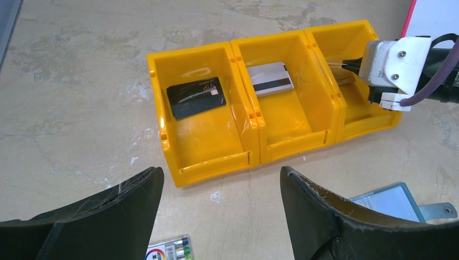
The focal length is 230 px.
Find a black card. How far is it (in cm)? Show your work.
Position in the image: (196, 96)
Opposite edges: (192, 82), (200, 113)
Apparent size = sqrt((200 - 192)**2 + (113 - 82)**2) = 32 px
True size ~ 5.5 cm
Depth = focal length * true size / apparent size = 230 * 5.5 / 32 = 39.5 cm
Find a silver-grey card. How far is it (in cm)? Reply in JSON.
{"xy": [272, 79], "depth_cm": 39.4}
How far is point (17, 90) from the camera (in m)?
0.361
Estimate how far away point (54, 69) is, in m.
0.380
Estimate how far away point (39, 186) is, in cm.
31.8
